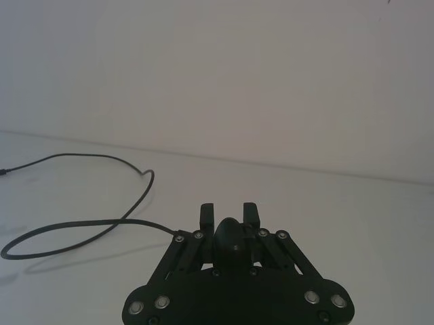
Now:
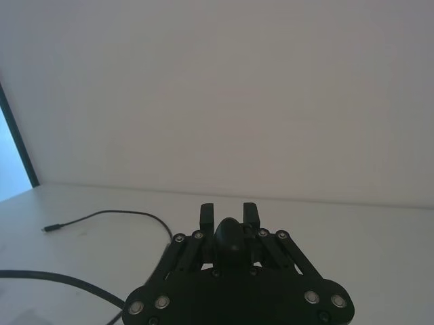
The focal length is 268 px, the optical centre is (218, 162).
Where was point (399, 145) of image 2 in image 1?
[338, 120]
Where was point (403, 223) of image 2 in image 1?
[332, 185]
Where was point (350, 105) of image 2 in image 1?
[303, 79]
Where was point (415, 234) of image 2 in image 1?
[339, 193]
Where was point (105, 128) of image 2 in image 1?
[59, 73]
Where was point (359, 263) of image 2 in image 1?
[293, 213]
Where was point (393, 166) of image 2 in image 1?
[331, 138]
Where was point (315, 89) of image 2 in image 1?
[275, 59]
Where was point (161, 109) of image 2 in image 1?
[123, 60]
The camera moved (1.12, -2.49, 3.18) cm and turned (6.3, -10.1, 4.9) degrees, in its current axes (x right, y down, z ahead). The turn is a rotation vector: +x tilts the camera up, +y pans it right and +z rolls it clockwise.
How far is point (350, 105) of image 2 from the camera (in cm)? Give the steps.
In image 1: (303, 79)
Lens distortion: small
Without the rotation = (303, 79) rotated by (-6.3, 10.1, -4.9) degrees = (348, 96)
Shift in y = 96 - 105 = -9 px, too small to triangulate
Estimated depth ≈ 45.8 cm
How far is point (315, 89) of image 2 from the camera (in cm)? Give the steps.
In image 1: (275, 59)
Lens distortion: small
Without the rotation = (275, 59) rotated by (-6.3, 10.1, -4.9) degrees = (316, 81)
Shift in y = 81 - 89 = -8 px, too small to triangulate
Estimated depth ≈ 46.7 cm
